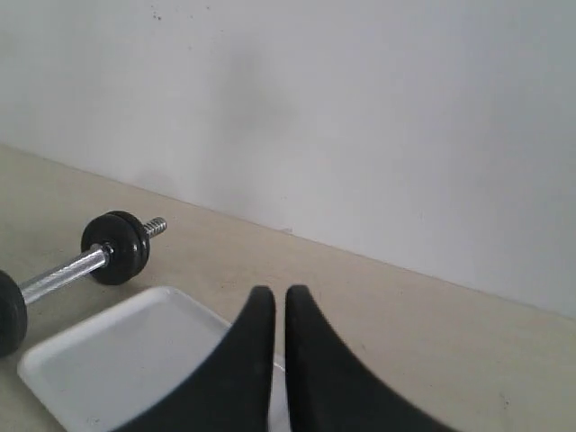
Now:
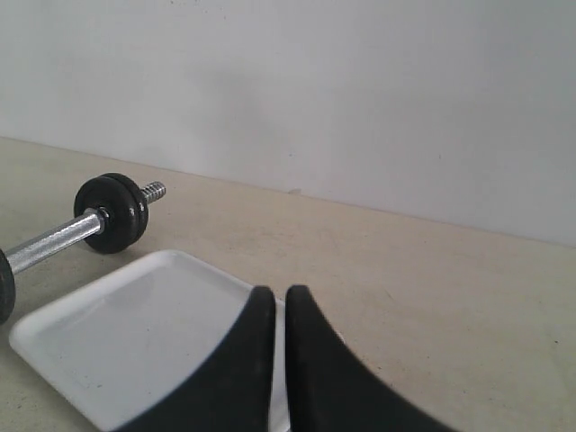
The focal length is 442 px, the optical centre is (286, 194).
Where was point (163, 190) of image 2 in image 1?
[164, 225]
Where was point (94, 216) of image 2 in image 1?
[99, 251]
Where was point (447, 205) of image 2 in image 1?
[426, 258]
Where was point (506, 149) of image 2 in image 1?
[481, 214]
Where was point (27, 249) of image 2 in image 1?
[39, 283]
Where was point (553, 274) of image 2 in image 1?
[515, 334]
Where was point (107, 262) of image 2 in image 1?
[108, 294]
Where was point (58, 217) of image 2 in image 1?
[63, 243]
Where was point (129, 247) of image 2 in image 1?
[129, 281]
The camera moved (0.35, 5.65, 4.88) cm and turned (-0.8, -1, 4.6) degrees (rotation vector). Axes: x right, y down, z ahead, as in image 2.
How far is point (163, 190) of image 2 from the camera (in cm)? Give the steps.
In image 1: (164, 225)
Lens distortion: small
Without the rotation = (164, 225) rotated by (0.8, 1, -4.6) degrees = (175, 228)
Disparity in y = 228 − 190 = 38 px
Pixels from centre = 228 − 194 = 34 px
Depth = (focal length × move down − pixels from centre × move ahead) / disparity = (442 × 5.65 − 34 × 4.88) / 38 = (2497.3 − 165.92) / 38 = 2331.38 / 38 = 61.4 cm
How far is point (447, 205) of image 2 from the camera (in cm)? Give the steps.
In image 1: (426, 258)
Lens distortion: small
Without the rotation = (426, 258) rotated by (0.8, 1, -4.6) degrees = (439, 240)
Disparity in y = 240 − 205 = 35 px
Pixels from centre = 240 − 194 = 46 px
Depth = (focal length × move down − pixels from centre × move ahead) / disparity = (442 × 5.65 − 46 × 4.88) / 35 = (2497.3 − 224.48) / 35 = 2272.82 / 35 = 64.9 cm
